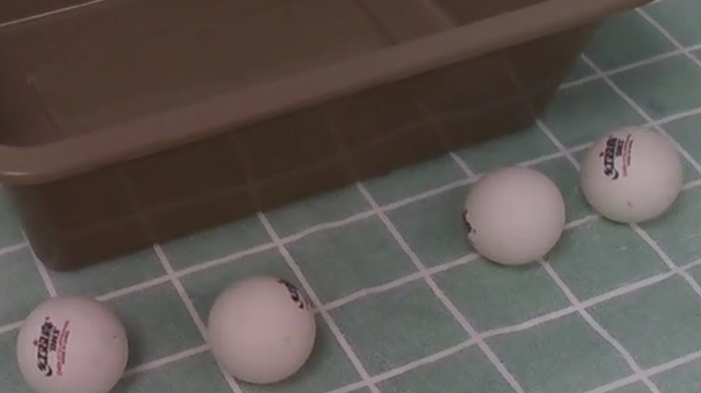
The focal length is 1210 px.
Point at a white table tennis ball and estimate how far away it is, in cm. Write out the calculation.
Pixel: (262, 325)
Edges: (208, 330), (316, 330)
Size in pixels = 316 − 208 = 108 px
Physical size ≈ 3.9 cm
Depth = focal length × physical size / size in pixels = 1210 × 3.9 / 108 = 43.7 cm
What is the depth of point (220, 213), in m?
0.499
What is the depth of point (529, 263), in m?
0.501
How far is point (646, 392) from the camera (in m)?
0.457
